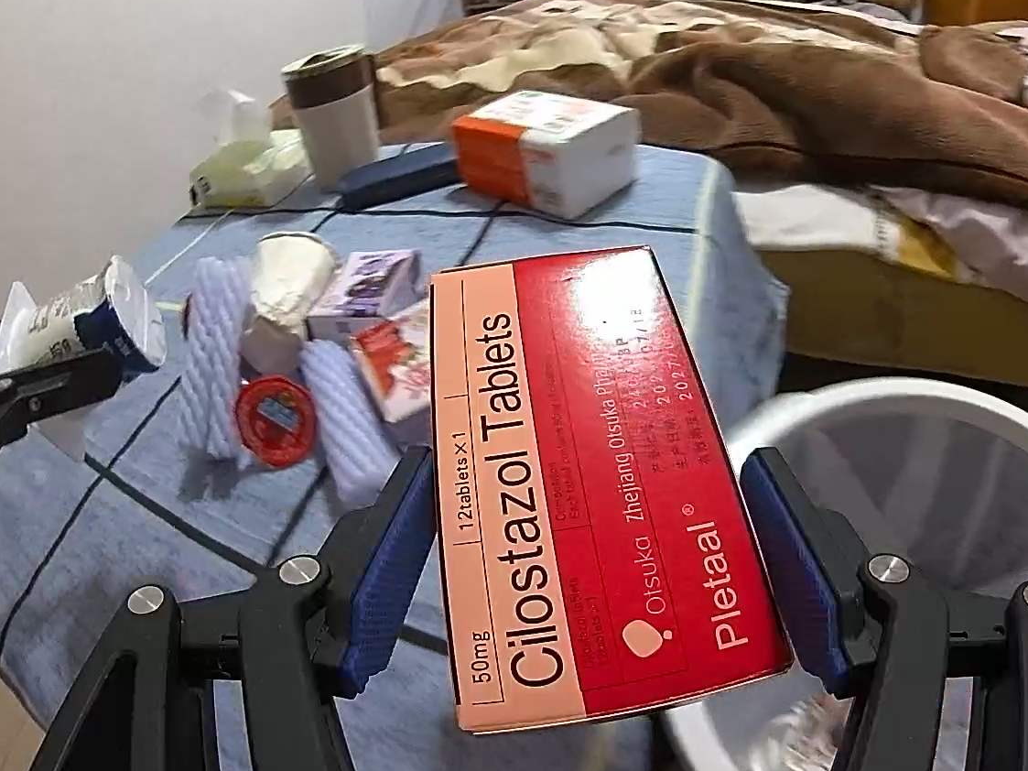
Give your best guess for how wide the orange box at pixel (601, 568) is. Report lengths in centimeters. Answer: 5.6 cm
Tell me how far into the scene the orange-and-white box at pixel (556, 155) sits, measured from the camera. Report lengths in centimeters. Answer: 38.9 cm
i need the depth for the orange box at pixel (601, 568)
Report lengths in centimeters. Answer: 9.2 cm
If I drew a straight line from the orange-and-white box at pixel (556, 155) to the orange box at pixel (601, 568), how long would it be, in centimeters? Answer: 33.8 cm
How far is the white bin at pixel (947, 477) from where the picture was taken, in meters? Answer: 0.263 m
